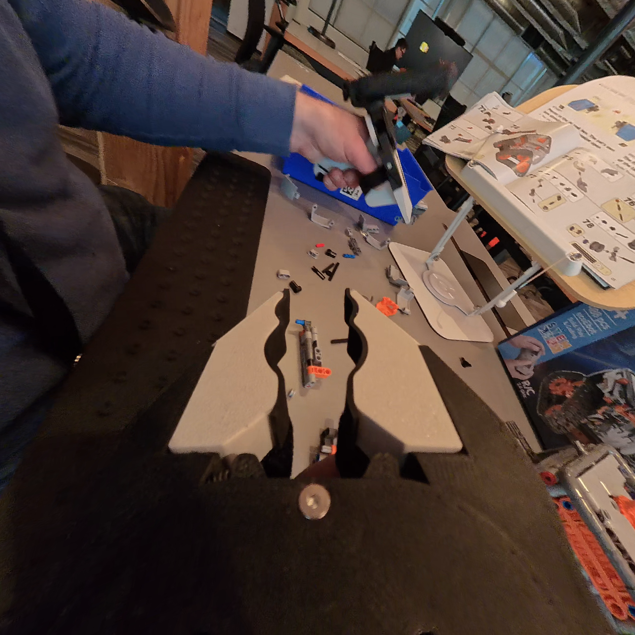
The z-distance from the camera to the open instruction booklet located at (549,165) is 36.8 cm.
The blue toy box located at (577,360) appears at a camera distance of 36.0 cm.
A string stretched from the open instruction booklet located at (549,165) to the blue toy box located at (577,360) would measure 27.1 cm.
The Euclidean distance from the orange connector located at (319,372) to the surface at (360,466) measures 9.0 cm.
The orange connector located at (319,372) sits 25.7 cm from the camera.
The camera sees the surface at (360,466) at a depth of 19.0 cm.
